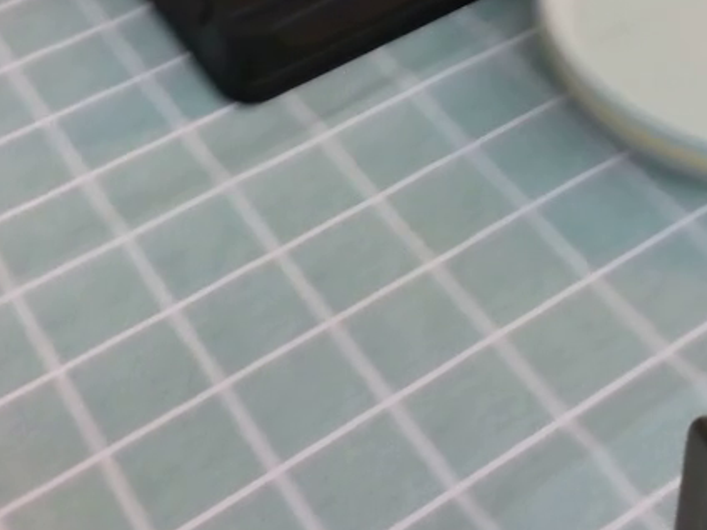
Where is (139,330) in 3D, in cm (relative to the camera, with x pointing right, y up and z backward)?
(-8.1, -2.5, -38.7)

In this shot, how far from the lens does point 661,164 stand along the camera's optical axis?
0.407 metres

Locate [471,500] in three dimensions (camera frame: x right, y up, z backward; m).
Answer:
(0.040, -0.079, -0.345)

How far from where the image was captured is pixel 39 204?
42.1 cm

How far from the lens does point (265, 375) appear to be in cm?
37.3

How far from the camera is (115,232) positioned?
0.412m

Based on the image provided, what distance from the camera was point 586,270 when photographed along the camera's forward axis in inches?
15.41

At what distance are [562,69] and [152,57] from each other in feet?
0.609

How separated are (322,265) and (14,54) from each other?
0.613 feet

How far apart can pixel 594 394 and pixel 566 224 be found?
0.075 meters

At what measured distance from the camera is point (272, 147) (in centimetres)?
43.3

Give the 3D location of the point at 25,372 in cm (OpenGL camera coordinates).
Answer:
(-12.0, -3.9, -37.9)

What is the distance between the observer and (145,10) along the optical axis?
0.482 metres

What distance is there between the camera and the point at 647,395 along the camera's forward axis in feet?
1.189

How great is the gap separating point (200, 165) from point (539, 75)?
0.508ft

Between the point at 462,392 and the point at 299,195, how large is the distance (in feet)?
0.360

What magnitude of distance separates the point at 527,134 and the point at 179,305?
163 millimetres

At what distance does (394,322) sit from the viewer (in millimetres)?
383
